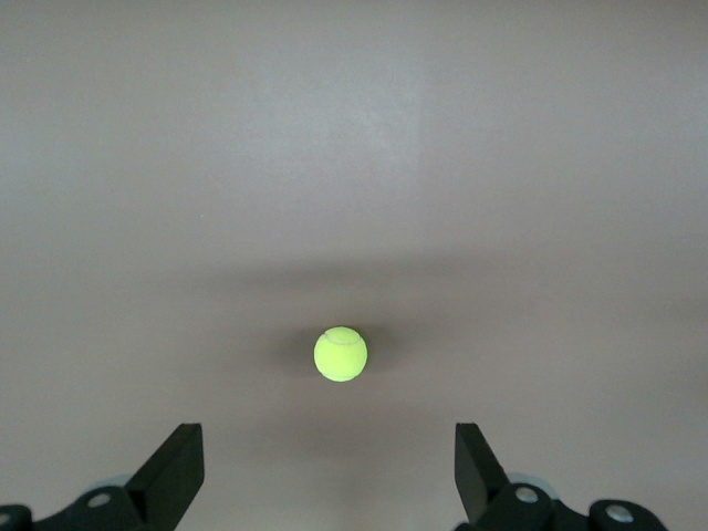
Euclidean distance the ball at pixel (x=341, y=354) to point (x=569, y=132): 0.363m
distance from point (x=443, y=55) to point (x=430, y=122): 0.071m
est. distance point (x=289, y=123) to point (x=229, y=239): 0.152m
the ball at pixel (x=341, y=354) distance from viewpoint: 0.481m
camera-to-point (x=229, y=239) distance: 0.510m
